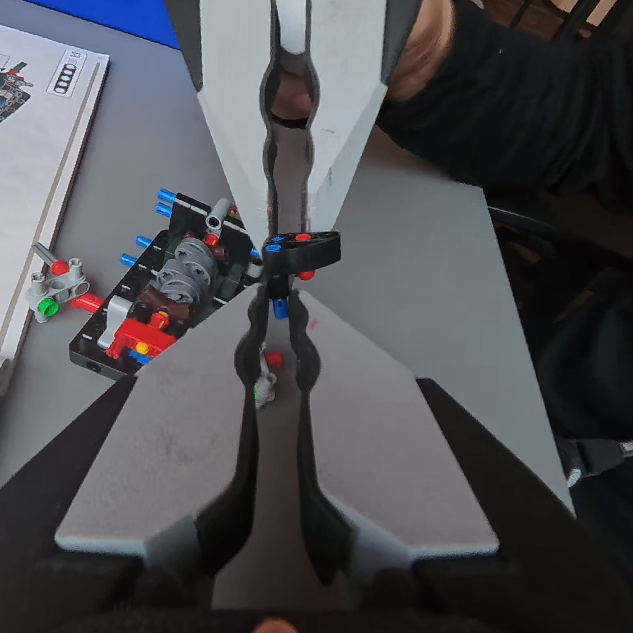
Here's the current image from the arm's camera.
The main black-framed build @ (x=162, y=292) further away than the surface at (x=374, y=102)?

Yes.

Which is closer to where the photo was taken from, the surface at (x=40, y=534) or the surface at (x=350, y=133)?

surface at (x=40, y=534)

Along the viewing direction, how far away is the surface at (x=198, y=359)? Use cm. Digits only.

9.8

